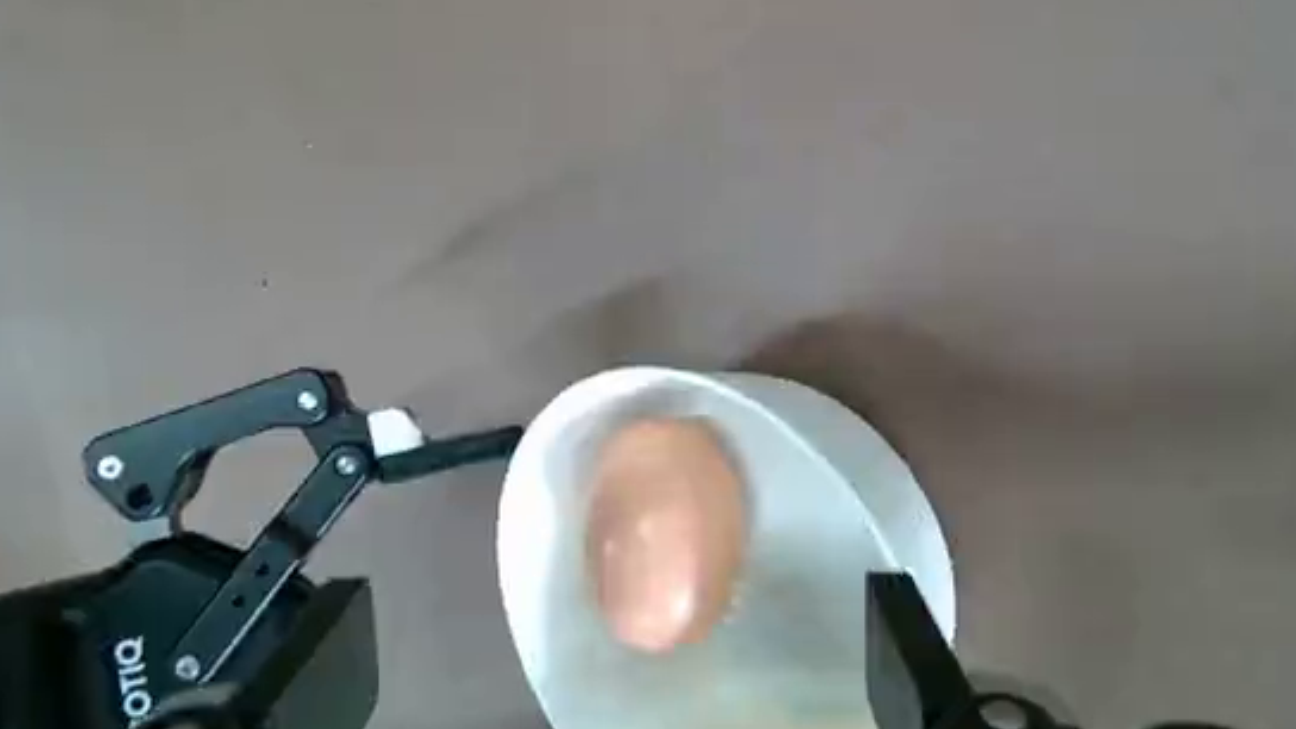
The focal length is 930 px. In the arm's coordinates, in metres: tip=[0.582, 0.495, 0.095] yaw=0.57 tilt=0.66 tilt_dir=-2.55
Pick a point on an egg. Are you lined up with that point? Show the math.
Egg: pixel (665, 527)
Going straight down, the gripper lands at: (864, 450)
Offset right in the picture ≈ -0.028 m
Offset up in the picture ≈ -0.012 m
Picture right, in the arm's axes = (cos(yaw), sin(yaw)) = (cos(0.57), sin(0.57)) = (0.842, 0.540)
Picture up, in the arm's axes = (-sin(yaw), cos(yaw)) = (-0.540, 0.842)
Move = offset right × picture right + offset up × picture up = -0.028 × (0.842, 0.540) + (-0.012) × (-0.540, 0.842) = (-0.017, -0.025) m
Goal = tip + move = (0.582, 0.495) + (-0.017, -0.025) = (0.565, 0.470) m
Length of the move = √((-0.017)² + (-0.025)²) = 0.030 m
Lined up (within 0.02 m)? 0.030 ≥ 0.02, so no
